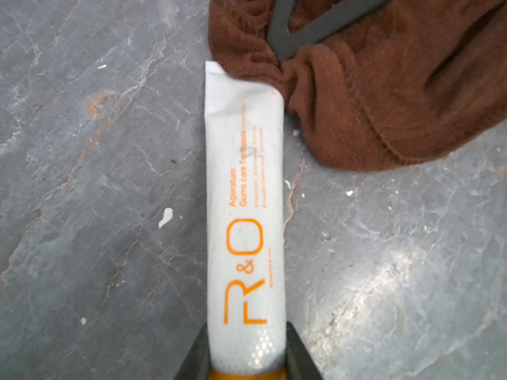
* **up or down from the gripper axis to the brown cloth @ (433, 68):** Up.
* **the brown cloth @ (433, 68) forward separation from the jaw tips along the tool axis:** 0.088 meters.
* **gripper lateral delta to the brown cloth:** Right 0.109 meters.
